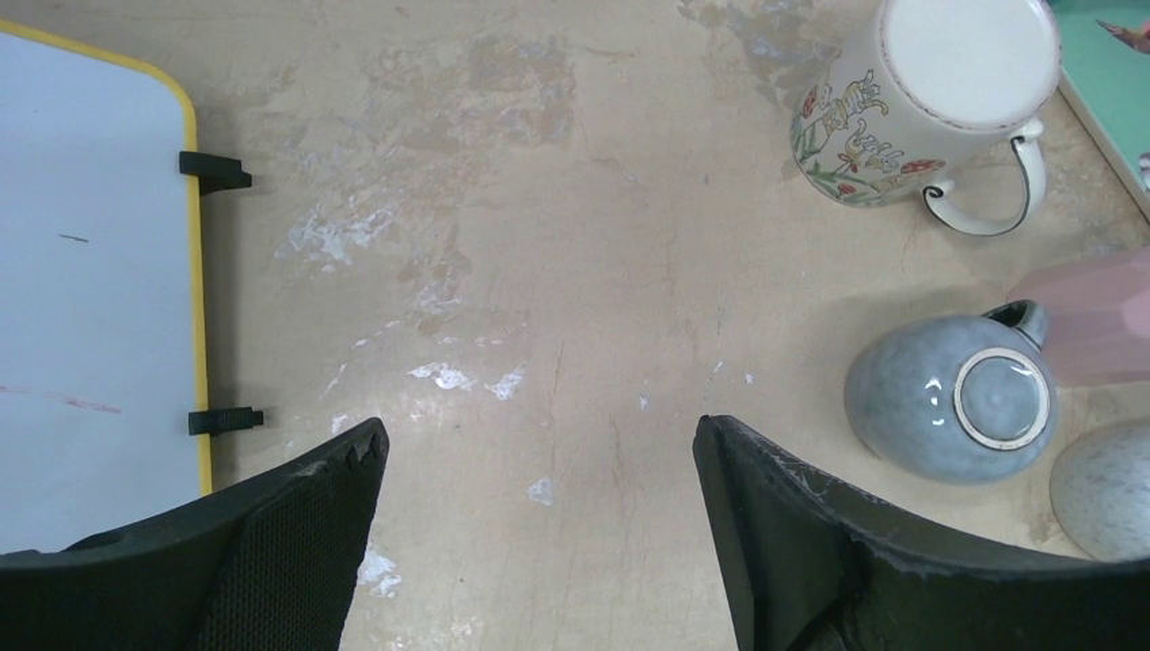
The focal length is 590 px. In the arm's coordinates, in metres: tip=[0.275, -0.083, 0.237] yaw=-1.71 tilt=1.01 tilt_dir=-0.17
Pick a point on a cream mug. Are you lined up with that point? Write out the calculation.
Cream mug: at (936, 84)
Going straight down, the gripper lands at: (551, 432)
Error right in the image ≈ 0.195 m
Error up in the image ≈ 0.176 m
Image right, in the arm's axes = (cos(yaw), sin(yaw)) = (cos(-1.71), sin(-1.71)) = (-0.139, -0.990)
Image up, in the arm's axes = (-sin(yaw), cos(yaw)) = (0.990, -0.139)
Move = error right · image right + error up · image up = 0.195 · (-0.139, -0.990) + 0.176 · (0.990, -0.139) = (0.147, -0.218) m
New position = tip + move = (0.275, -0.083) + (0.147, -0.218) = (0.422, -0.301) m
Length of the move = √(0.147² + (-0.218)²) = 0.263 m
Lined up (within 0.02 m)? 0.263 ≥ 0.02, so no
